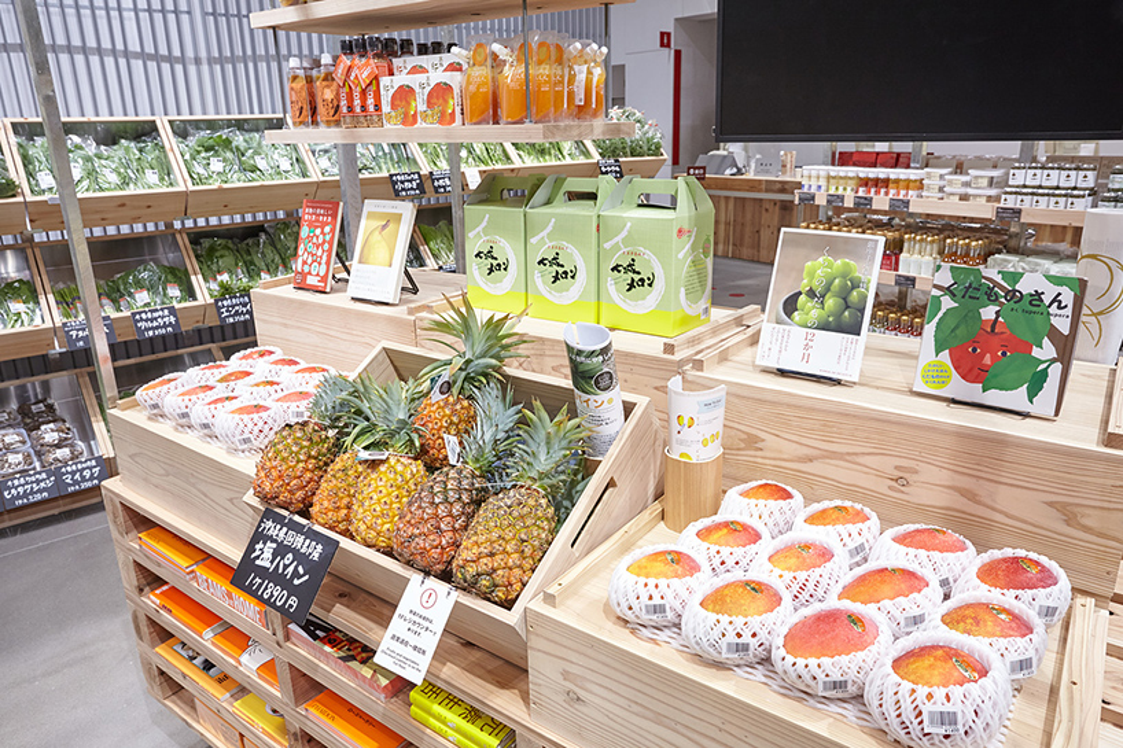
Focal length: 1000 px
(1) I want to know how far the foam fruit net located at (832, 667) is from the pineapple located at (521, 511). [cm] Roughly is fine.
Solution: 50 cm
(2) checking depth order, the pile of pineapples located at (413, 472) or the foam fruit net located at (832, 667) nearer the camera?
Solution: the foam fruit net
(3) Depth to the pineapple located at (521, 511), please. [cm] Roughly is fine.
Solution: 149 cm
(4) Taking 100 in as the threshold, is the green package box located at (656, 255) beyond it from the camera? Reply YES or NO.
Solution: NO
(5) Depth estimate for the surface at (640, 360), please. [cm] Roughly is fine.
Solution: 179 cm
